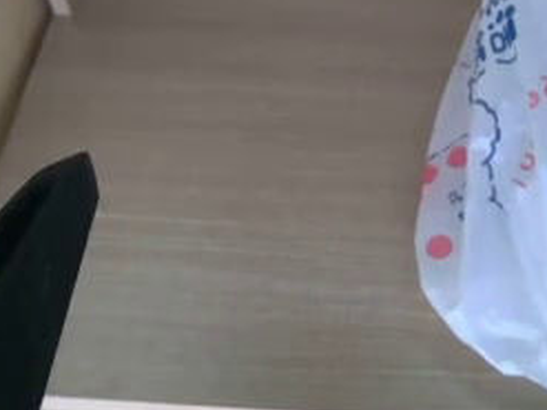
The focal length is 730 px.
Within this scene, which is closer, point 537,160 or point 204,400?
point 537,160

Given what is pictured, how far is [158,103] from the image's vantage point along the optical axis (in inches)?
22.63

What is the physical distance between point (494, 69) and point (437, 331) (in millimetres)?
170

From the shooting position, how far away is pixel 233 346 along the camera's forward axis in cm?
46.1

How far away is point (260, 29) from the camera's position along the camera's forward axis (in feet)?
2.029

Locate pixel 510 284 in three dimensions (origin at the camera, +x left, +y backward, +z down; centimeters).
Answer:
(-13.7, -42.3, 4.7)

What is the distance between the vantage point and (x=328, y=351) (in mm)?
458

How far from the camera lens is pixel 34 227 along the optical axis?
0.335 ft

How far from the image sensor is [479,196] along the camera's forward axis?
1.465ft

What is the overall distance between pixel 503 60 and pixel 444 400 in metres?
0.214

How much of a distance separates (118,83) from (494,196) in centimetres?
30.8

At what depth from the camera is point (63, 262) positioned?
11.3cm

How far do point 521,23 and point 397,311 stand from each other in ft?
0.651

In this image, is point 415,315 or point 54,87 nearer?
point 415,315

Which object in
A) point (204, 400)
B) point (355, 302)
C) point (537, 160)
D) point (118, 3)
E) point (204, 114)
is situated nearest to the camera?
point (537, 160)

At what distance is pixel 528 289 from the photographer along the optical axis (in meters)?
0.419

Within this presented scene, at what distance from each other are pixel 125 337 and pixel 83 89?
0.217m

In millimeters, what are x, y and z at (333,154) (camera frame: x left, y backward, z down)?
(-43, -544, -37)

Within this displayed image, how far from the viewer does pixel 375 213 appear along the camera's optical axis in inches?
20.22

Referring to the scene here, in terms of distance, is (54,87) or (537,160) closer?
(537,160)

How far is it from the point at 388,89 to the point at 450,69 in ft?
0.186

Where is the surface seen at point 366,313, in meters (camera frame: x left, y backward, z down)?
(-0.059, -0.471, 0.070)

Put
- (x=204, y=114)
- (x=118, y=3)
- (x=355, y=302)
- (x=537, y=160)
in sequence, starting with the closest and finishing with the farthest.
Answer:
(x=537, y=160), (x=355, y=302), (x=204, y=114), (x=118, y=3)
